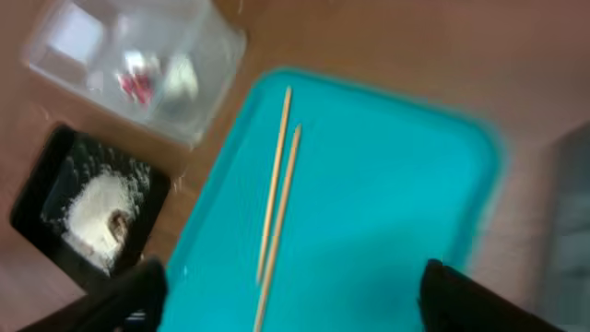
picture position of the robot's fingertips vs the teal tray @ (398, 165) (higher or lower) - lower
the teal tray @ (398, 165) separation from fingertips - 0.25 metres
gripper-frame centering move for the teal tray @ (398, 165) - right by 0.11 metres, down by 0.06 metres
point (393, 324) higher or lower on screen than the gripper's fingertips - lower
